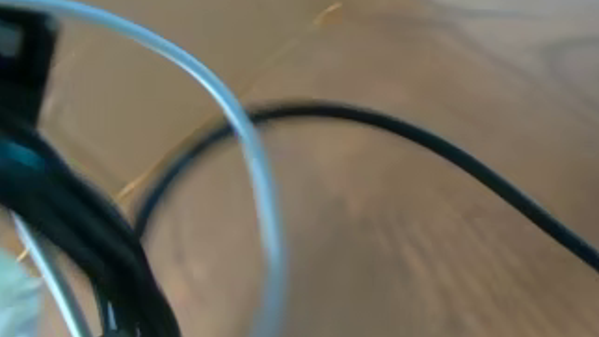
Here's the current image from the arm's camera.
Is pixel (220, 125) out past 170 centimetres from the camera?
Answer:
No
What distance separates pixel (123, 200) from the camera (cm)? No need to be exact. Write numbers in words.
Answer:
One hundred three centimetres
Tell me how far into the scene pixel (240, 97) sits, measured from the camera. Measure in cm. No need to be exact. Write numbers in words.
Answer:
One hundred one centimetres
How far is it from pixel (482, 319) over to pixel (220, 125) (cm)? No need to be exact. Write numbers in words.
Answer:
Sixty-five centimetres
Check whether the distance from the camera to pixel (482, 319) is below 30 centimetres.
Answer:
No
